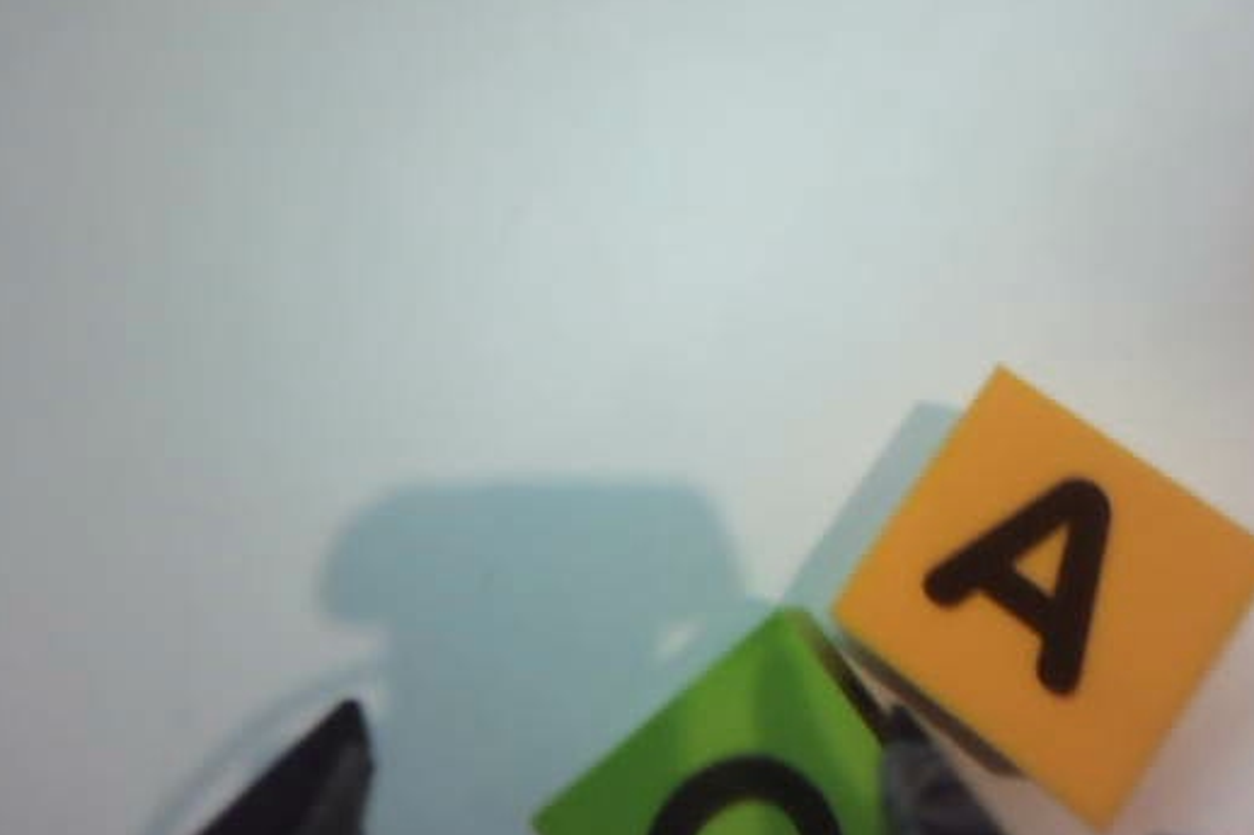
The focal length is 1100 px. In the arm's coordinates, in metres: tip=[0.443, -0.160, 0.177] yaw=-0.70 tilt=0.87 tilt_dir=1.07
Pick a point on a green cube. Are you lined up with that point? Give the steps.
Green cube: at (732, 797)
Spot straight below the gripper: (787, 726)
Gap right in the picture ≈ -0.008 m
Gap up in the picture ≈ -0.011 m
Picture right, in the arm's axes = (cos(yaw), sin(yaw)) = (cos(-0.70), sin(-0.70)) = (0.765, -0.644)
Picture up, in the arm's axes = (-sin(yaw), cos(yaw)) = (0.644, 0.765)
Move = gap right · picture right + gap up · picture up = -0.008 · (0.765, -0.644) + (-0.011) · (0.644, 0.765) = (-0.013, -0.003) m
New position = tip + move = (0.443, -0.160) + (-0.013, -0.003) = (0.430, -0.163) m
Length of the move = √((-0.013)² + (-0.003)²) = 0.013 m
Lined up (within 0.02 m)? 0.013 < 0.02, so yes
